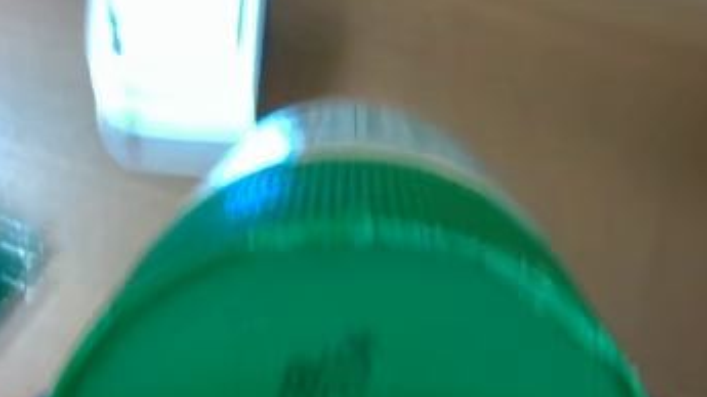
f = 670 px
The picture puts the spot at pixel (37, 324) at a depth of 14.9 inches.
Looking through the camera, the spot at pixel (351, 72) is about 17.4 inches away.
The spot at pixel (695, 330) is at a depth of 15.8 inches.
Seen from the camera, the spot at pixel (48, 213) lies at a depth of 15.7 inches.
The spot at pixel (679, 293) is at a depth of 16.1 inches.
